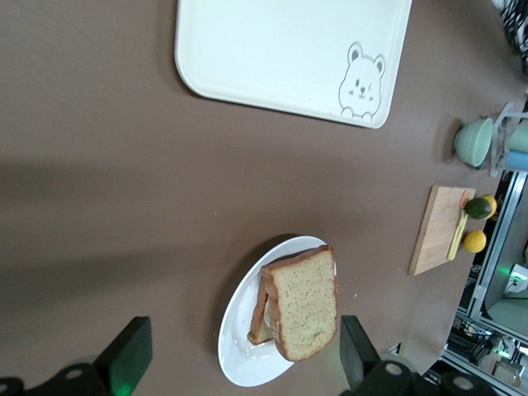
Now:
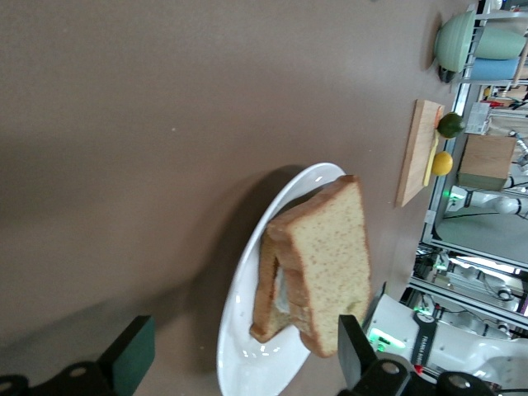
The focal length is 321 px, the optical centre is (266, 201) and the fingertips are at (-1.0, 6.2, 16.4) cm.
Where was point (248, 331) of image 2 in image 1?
[247, 335]
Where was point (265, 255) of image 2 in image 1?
[262, 287]
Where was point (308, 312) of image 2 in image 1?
[278, 325]
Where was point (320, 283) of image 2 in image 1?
[290, 310]
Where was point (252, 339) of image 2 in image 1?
[248, 340]
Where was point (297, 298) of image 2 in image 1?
[273, 315]
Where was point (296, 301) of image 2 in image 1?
[273, 317]
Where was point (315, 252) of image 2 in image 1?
[289, 290]
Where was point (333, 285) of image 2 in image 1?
[301, 314]
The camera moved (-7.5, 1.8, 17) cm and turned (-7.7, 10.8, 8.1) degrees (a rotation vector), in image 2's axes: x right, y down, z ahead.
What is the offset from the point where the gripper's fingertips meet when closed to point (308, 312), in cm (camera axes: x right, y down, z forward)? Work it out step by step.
In image 1: (278, 325)
Lens distortion: small
Without the rotation = (278, 325) rotated by (7.7, -10.8, -8.1) degrees = (232, 280)
Parallax in x = 232 - 308 = -76 px
Pixels from centre = 232 - 266 = -34 px
Depth = (focal length * move right - pixels from centre * move ahead) / parallax = (321 * (-7.5) - (-34) * 17) / (-76) = (-2407.5 - (-578)) / (-76) = -1829.5 / (-76) = 24.1 cm
Right of the camera = (x - centre x) * depth / focal length = (308 - 266) * 24.1 / 321 = 3.2 cm
Down from the camera = (y - centre y) * depth / focal length = (312 - 201) * 24.1 / 321 = 8.3 cm
From the fingertips = (right, down, depth) - fingertips = (3.2, 8.3, 24.1) - (-1.0, 6.2, 16.4) = (4.2, 2.1, 7.7) cm
Between the fingers? no
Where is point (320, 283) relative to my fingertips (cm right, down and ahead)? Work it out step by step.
In image 1: (290, 310)
Lens distortion: small
Without the rotation = (290, 310) rotated by (7.7, -10.8, -8.1) degrees = (241, 264)
Parallax in x = 241 - 320 = -79 px
Pixels from centre = 241 - 266 = -25 px
Depth = (focal length * move right - pixels from centre * move ahead) / parallax = (321 * (-7.5) - (-25) * 17) / (-79) = (-2407.5 - (-425)) / (-79) = -1982.5 / (-79) = 25.1 cm
Right of the camera = (x - centre x) * depth / focal length = (320 - 266) * 25.1 / 321 = 4.2 cm
Down from the camera = (y - centre y) * depth / focal length = (283 - 201) * 25.1 / 321 = 6.4 cm
From the fingertips = (right, down, depth) - fingertips = (4.2, 6.4, 25.1) - (-1.0, 6.2, 16.4) = (5.2, 0.2, 8.7) cm
Between the fingers? no
